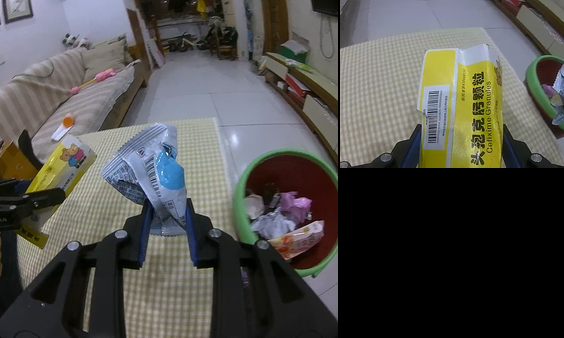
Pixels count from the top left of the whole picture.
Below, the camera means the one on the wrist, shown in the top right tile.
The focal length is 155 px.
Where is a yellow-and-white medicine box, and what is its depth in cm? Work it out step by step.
Location: (461, 122)
Edges: (422, 127), (503, 128)
Size in the image = sqrt((503 - 422)**2 + (128 - 127)**2) = 81 px
Real size ~ 5.3 cm
Distance = focal length * real size / size in the image = 155 * 5.3 / 81 = 10.1 cm
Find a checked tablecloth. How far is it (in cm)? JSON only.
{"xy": [361, 96], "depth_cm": 23.7}
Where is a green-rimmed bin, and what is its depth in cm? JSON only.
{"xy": [536, 66], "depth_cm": 36.6}
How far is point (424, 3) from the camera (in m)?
1.309
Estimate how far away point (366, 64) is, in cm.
27.5
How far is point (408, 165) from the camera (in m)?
0.076
